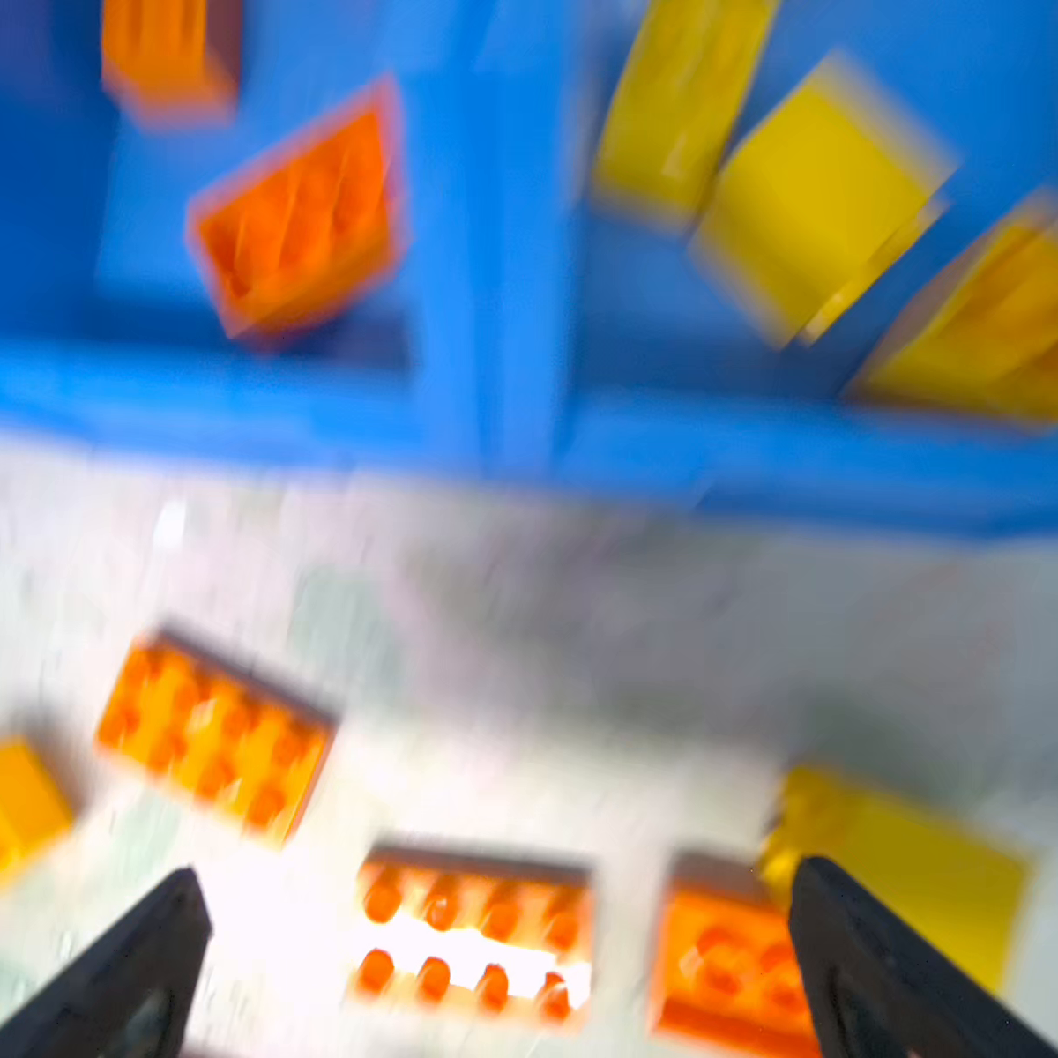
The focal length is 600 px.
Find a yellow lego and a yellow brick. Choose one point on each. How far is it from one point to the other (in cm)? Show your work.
Yellow lego: at (822, 204), depth ≈ 14.3 cm
Yellow brick: at (681, 93), depth ≈ 15.6 cm
Offset in the image plane ≈ 4.5 cm
Depth offset = 15.6 - 14.3 = 1.3 cm
Straight-line distance = sqrt(offset in the image plane^2 + depth offset^2) = sqrt(4.5^2 + 1.3^2) = 4.7 cm
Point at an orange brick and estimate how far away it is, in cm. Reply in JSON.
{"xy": [298, 226], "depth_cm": 16.3}
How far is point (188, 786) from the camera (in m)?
0.17
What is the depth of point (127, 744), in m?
0.17
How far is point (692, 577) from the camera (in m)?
0.17
